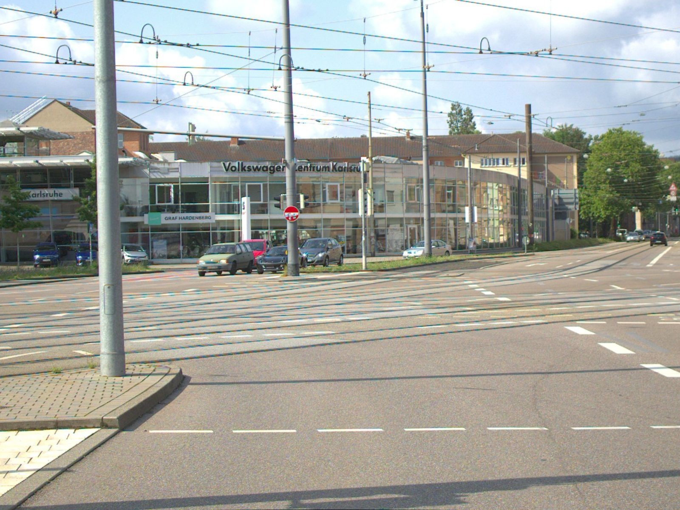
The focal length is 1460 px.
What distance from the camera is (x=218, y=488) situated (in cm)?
916

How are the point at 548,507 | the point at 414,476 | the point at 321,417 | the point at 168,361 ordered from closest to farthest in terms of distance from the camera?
the point at 548,507
the point at 414,476
the point at 321,417
the point at 168,361

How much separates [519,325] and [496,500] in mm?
15713

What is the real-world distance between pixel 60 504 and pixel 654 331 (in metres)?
15.9

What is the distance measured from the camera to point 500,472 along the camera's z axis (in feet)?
32.5

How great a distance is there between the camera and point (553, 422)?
12659 mm

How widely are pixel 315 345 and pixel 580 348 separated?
3726mm

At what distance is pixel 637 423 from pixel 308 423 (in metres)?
2.88

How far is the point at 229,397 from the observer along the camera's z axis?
14.5 metres

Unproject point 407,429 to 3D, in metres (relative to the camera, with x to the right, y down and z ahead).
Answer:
(0.57, 1.46, 12.33)

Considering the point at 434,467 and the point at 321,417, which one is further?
the point at 321,417

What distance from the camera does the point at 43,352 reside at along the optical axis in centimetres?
2008

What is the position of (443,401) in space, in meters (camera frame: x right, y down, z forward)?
(1.02, 1.44, 14.47)

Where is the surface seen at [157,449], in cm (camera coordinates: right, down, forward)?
(-136, 144, 1082)

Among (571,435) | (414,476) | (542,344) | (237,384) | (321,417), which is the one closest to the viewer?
(414,476)

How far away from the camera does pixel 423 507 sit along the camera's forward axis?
862 cm

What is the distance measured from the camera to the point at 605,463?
10.4 meters

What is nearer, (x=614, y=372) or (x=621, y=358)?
(x=614, y=372)

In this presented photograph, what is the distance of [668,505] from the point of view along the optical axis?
28.4 ft

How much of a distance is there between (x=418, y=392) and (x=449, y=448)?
4074mm

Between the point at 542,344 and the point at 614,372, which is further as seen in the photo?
the point at 542,344

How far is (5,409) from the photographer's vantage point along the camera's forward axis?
40.9 feet

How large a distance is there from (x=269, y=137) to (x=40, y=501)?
48.8m
